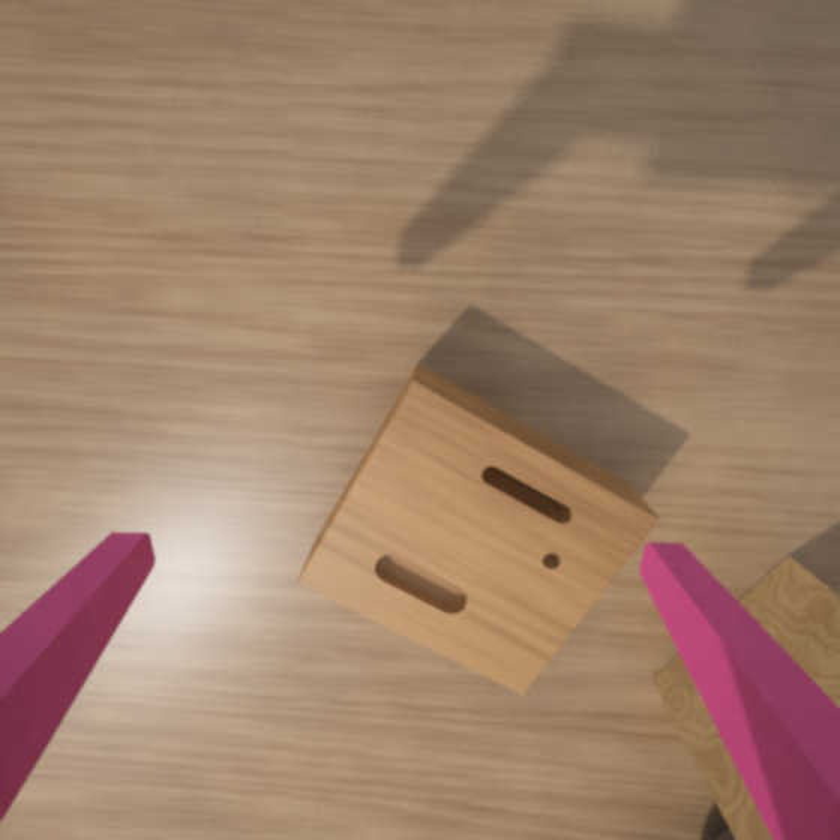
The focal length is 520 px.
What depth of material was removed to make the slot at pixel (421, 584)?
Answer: 0.5 cm.
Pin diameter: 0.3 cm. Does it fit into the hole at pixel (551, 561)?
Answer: Yes.
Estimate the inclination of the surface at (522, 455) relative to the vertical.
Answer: 90°.
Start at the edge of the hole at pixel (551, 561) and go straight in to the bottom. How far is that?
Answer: 0.5 cm.
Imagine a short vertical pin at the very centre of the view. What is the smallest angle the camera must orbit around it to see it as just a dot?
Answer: 16°.
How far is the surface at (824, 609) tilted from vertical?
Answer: 0°.
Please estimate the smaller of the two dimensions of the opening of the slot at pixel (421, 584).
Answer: 1.0 cm.
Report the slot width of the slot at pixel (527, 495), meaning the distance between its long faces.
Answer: 0.6 cm.
